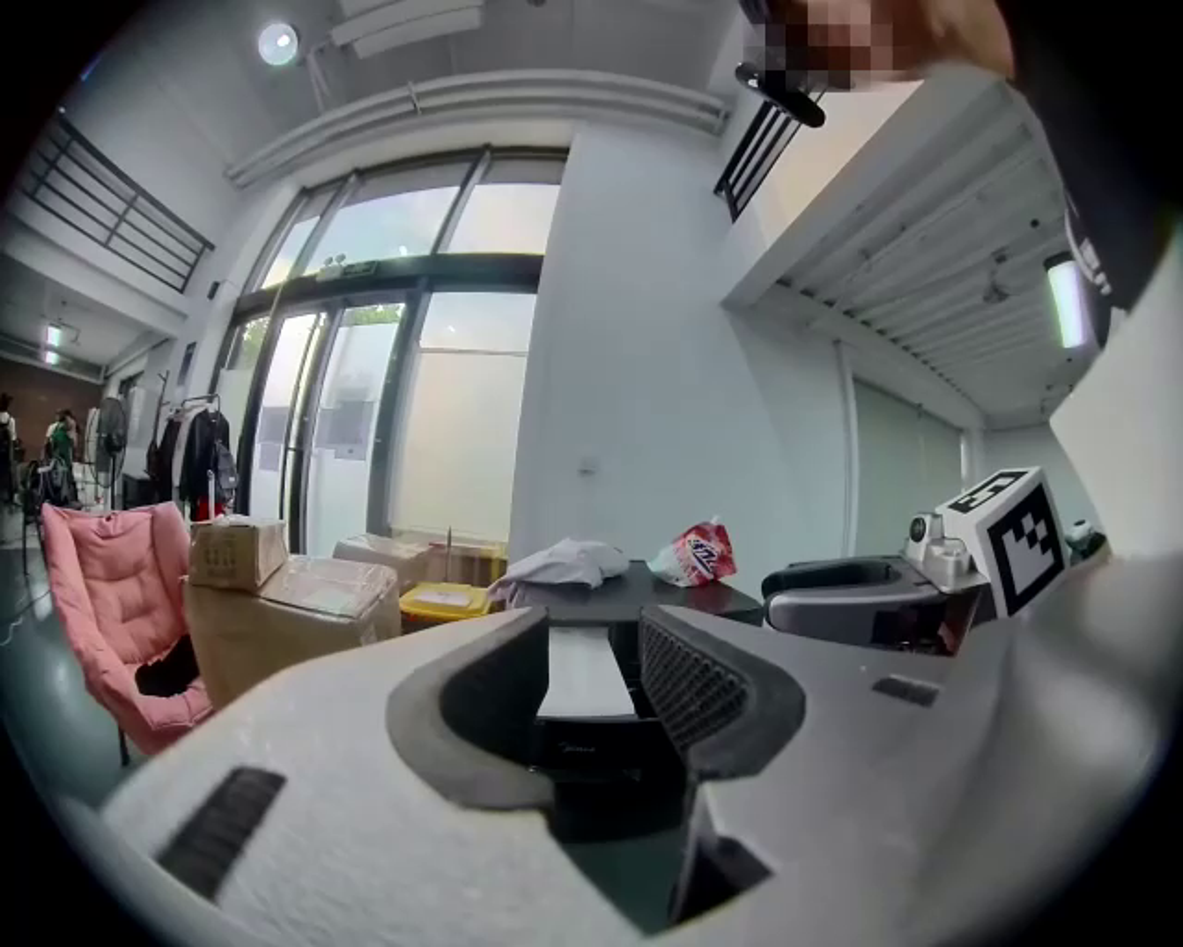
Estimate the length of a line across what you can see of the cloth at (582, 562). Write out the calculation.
True span ≈ 33.5 cm
Endpoints: (508, 573), (625, 557)
Span in pixels = √((625 - 508)² + (573 - 557)²) = 118 px
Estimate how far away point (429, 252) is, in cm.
165.5
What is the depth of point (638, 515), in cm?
143.2
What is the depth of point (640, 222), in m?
1.56
